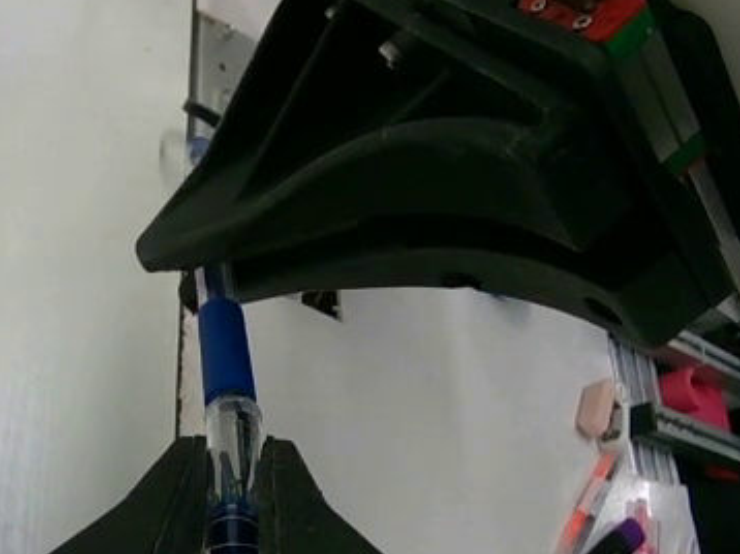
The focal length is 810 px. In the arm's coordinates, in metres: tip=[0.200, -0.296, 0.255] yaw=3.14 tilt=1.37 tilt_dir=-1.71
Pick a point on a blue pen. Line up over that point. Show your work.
Blue pen: pixel (228, 387)
Going straight down, the gripper lands at: (229, 457)
Gap right in the image ≈ 0.002 m
Gap up in the image ≈ 0.016 m
Image right, in the arm's axes = (cos(yaw), sin(yaw)) = (cos(3.14), sin(3.14)) = (-1.000, 0.002)
Image up, in the arm's axes = (-sin(yaw), cos(yaw)) = (-0.002, -1.000)
Move = gap right × image right + gap up × image up = 0.002 × (-1.000, 0.002) + 0.016 × (-0.002, -1.000) = (-0.002, -0.016) m
New position = tip + move = (0.200, -0.296) + (-0.002, -0.016) = (0.198, -0.312) m
Length of the move = √((-0.002)² + (-0.016)²) = 0.016 m
Lined up to begin with (within 0.02 m)? 0.016 < 0.02, so yes
